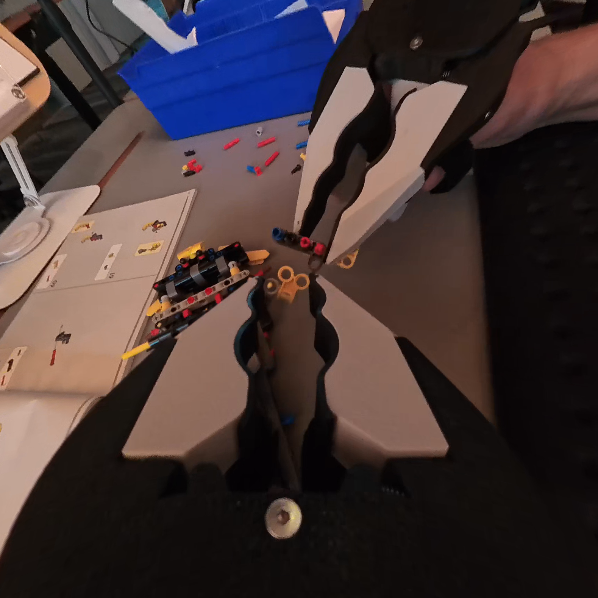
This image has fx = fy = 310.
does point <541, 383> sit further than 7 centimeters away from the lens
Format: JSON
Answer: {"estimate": true}
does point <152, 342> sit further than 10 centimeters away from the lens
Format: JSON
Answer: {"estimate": true}
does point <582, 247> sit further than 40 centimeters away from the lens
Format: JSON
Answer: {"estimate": false}
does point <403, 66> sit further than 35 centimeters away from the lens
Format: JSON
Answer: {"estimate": false}
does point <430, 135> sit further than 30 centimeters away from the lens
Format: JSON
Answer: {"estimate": false}
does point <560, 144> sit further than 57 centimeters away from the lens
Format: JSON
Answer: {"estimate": false}
